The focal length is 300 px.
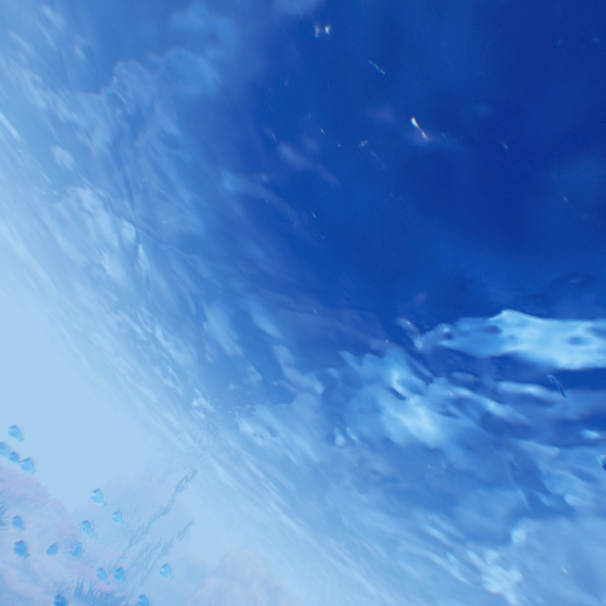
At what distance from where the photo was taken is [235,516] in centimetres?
4238

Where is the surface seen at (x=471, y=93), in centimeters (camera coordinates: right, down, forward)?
(302, -377, 545)

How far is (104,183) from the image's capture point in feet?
46.6

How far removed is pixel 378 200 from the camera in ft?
24.4

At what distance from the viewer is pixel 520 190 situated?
228 inches

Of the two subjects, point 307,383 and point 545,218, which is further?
point 307,383

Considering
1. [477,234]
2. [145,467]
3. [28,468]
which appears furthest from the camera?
[145,467]

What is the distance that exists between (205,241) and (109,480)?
45.4 metres

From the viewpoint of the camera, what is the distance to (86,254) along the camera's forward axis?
2044cm

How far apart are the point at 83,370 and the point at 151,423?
17.9 m

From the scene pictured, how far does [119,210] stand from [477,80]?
50.3ft

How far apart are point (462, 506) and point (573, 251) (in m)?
11.1

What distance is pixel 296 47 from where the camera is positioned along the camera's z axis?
6.64 m

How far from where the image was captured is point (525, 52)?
4.84m

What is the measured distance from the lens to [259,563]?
29719 millimetres

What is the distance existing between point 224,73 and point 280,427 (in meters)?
16.6

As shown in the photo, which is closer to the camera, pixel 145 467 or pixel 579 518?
pixel 579 518

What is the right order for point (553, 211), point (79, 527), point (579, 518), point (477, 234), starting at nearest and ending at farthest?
1. point (553, 211)
2. point (477, 234)
3. point (579, 518)
4. point (79, 527)

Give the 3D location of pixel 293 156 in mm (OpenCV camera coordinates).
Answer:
(-265, -3900, 8078)

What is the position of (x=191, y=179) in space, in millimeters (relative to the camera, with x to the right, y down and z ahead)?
(-3947, -4384, 10750)

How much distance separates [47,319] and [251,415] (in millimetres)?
39934

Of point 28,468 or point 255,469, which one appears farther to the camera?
point 255,469

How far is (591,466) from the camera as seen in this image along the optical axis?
8.03 metres
